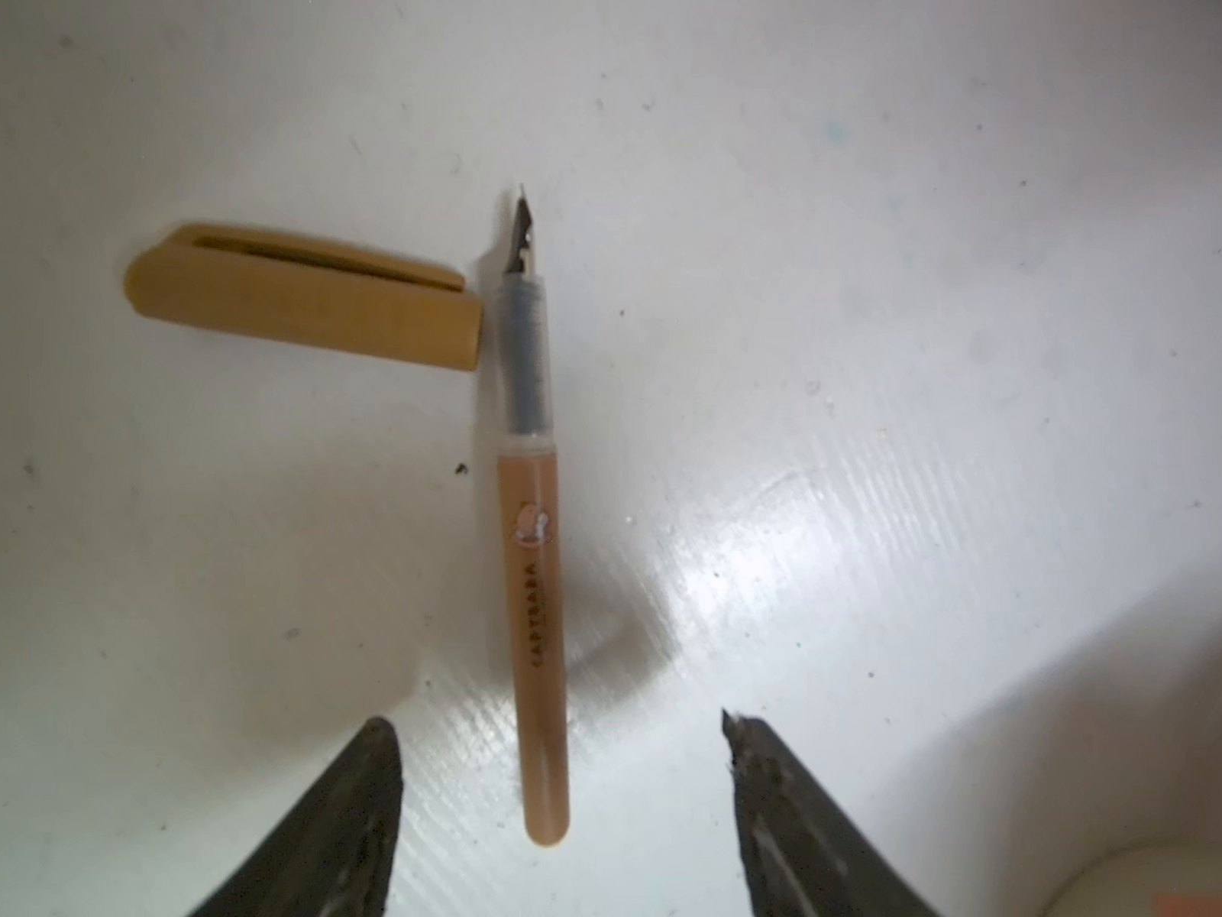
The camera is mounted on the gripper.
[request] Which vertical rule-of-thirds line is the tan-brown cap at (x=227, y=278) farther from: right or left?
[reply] Right
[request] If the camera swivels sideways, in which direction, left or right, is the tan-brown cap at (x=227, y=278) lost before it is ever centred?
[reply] Right
